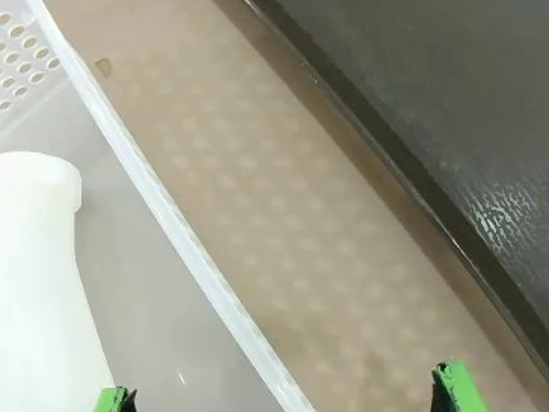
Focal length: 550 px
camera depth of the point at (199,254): 17.9 cm.
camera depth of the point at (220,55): 27.2 cm.
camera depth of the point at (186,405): 24.5 cm.
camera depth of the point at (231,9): 27.6 cm.
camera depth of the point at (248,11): 27.5 cm.
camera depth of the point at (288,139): 26.0 cm.
